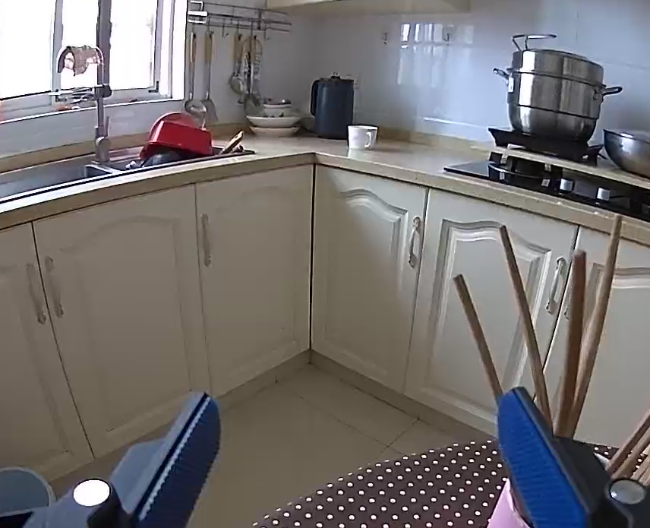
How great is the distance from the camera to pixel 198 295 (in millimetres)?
1256

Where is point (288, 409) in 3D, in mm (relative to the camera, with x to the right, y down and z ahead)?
(-120, 469, 1463)

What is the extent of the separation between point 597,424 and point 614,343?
24.1 centimetres

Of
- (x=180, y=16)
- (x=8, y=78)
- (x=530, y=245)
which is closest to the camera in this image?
(x=530, y=245)

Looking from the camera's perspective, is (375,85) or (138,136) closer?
(138,136)

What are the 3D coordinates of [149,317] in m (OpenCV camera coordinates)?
(-0.454, 0.136, 1.149)

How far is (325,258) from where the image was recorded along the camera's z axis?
1.530 metres

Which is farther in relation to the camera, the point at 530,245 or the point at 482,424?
the point at 482,424

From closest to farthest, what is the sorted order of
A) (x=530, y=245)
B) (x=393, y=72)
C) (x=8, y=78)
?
(x=530, y=245), (x=8, y=78), (x=393, y=72)

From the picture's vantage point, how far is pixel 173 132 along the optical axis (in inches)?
52.02

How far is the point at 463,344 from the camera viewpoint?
1.253m

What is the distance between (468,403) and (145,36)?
5.690 ft

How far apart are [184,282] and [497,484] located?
101.5 centimetres

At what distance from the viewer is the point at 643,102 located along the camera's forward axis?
3.908 feet

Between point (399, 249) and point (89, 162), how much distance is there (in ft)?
3.264

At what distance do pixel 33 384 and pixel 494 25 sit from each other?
72.04 inches

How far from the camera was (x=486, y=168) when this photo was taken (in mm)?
1309

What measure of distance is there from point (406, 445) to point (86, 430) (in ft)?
3.005

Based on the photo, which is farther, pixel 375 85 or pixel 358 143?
pixel 375 85

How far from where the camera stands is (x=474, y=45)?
5.142 ft

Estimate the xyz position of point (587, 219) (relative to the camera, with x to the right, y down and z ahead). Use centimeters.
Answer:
(58.2, -10.4, 92.6)

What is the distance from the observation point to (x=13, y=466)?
823mm

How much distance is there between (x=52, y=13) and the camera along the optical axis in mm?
1249
